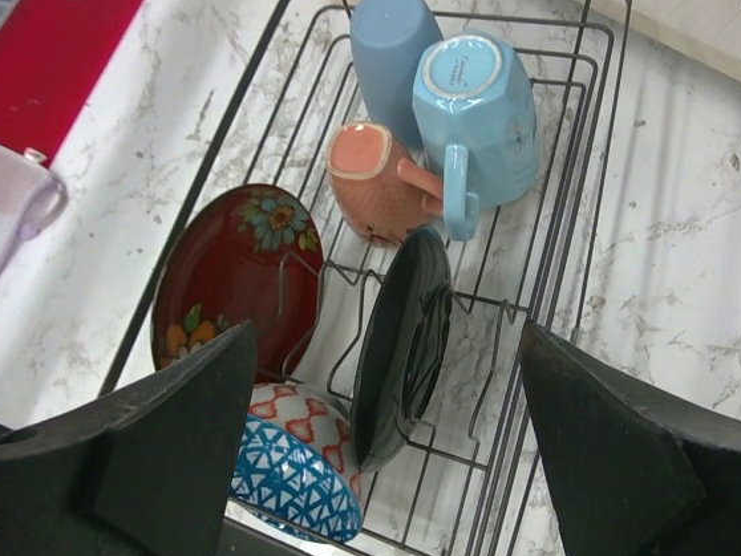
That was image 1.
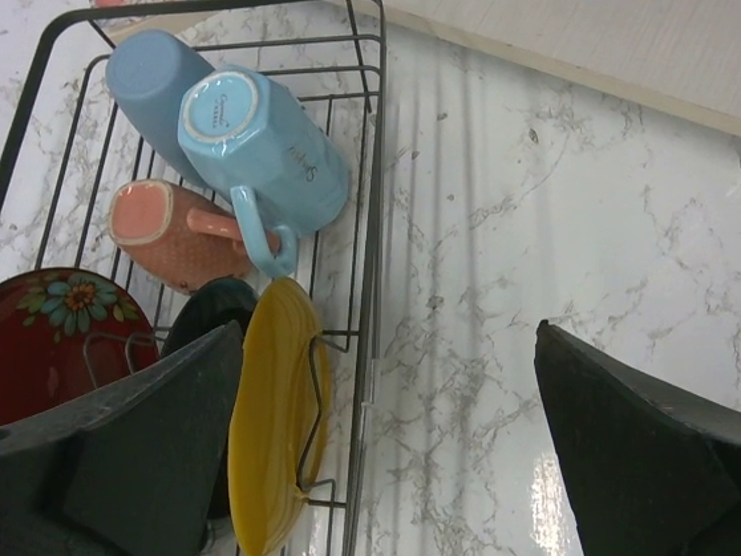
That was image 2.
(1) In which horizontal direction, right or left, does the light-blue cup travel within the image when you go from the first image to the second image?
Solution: left
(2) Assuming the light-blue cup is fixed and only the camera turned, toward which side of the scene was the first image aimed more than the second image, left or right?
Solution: left
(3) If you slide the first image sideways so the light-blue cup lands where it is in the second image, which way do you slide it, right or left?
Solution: left
